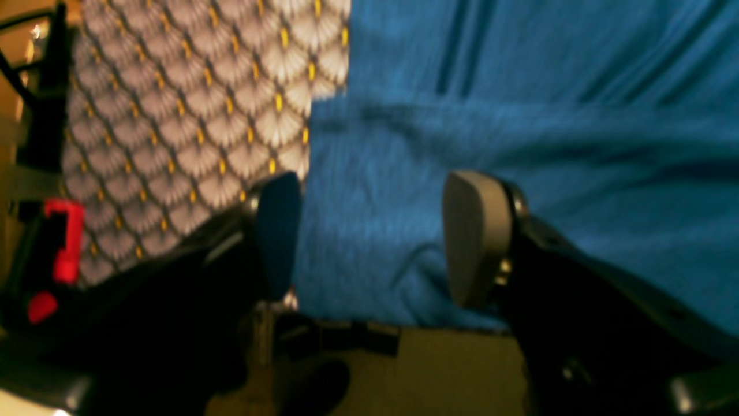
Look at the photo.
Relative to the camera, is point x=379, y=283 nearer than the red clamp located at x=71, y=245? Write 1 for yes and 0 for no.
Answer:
1
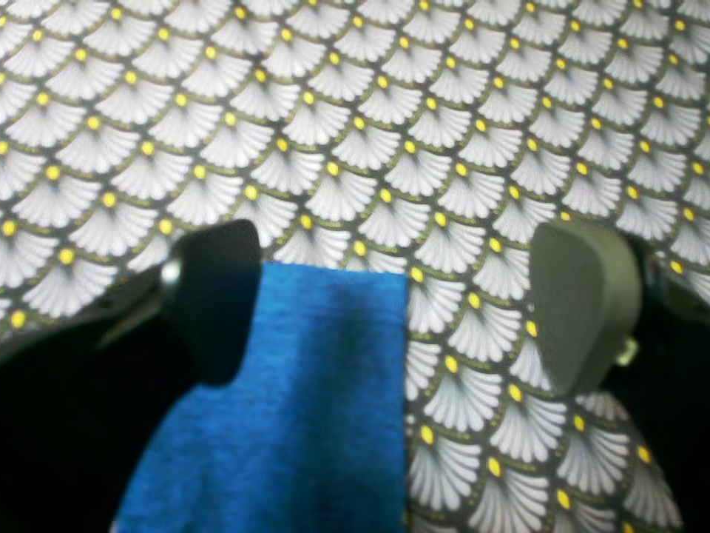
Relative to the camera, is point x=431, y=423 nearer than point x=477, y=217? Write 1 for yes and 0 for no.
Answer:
1
